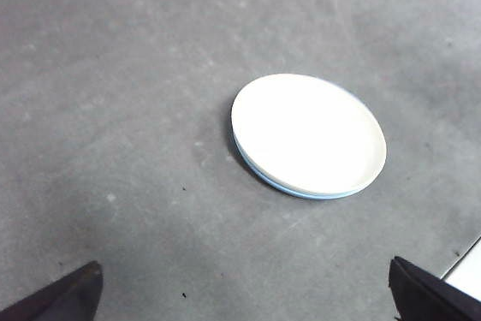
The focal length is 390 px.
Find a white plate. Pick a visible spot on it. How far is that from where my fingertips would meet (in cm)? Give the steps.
Where the fingertips would meet: at (250, 270), depth ~ 12.3 cm
White plate: at (307, 134), depth ~ 51.8 cm
Forward = object depth - fingertip depth = 51.8 - 12.3 = 39.5 cm
Right of the fingertips ~ 7.9 cm
Down from the fingertips ~ -8.6 cm
Total distance = sqrt(forward**2 + right**2 + down**2) = sqrt(39.5**2 + 7.9**2 + (-8.6)**2) = 41.2 cm
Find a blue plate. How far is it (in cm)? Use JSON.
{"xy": [263, 177], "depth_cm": 46.0}
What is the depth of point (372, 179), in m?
0.466
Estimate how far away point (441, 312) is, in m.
0.093
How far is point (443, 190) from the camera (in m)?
0.511
